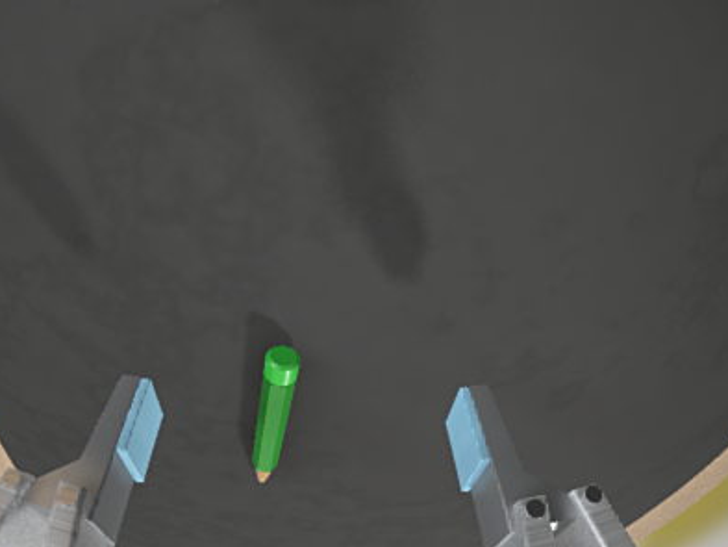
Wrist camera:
Which object lies further away from the lens, the spot at pixel (x=117, y=8) or the spot at pixel (x=397, y=273)?
spot at pixel (x=397, y=273)

what's the real distance the spot at pixel (x=362, y=201) to the pencil at (x=275, y=407)
Report lengths in centimeters. Number only.
7.2

Is the pencil at (x=275, y=407) nearer to the point the photo was taken from than the spot at pixel (x=297, y=132)? True or false?
False

Could you estimate how far the spot at pixel (x=202, y=52) is from the camera (centimeters)? Number only.
7.5

